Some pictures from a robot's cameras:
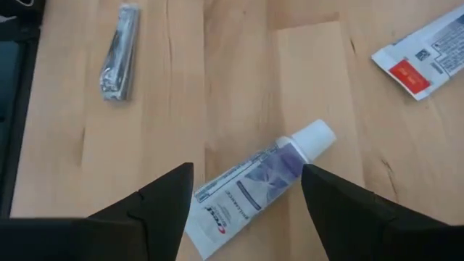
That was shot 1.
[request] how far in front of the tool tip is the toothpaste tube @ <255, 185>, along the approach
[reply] About 1.1 cm.
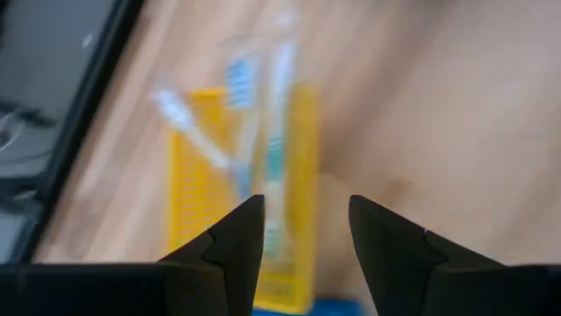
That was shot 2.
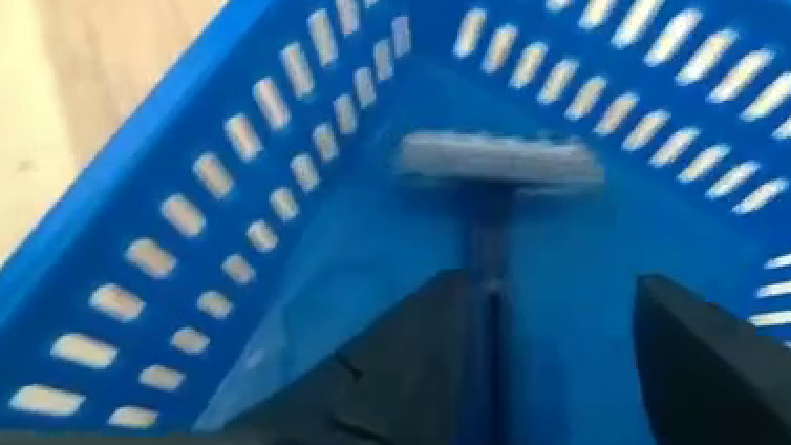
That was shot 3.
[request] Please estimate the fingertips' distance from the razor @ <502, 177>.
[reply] About 3.7 cm.
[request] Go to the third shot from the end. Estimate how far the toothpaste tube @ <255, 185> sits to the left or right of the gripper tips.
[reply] 0.3 cm right.
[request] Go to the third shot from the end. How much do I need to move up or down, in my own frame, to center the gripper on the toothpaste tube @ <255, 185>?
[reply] 1.5 cm down.
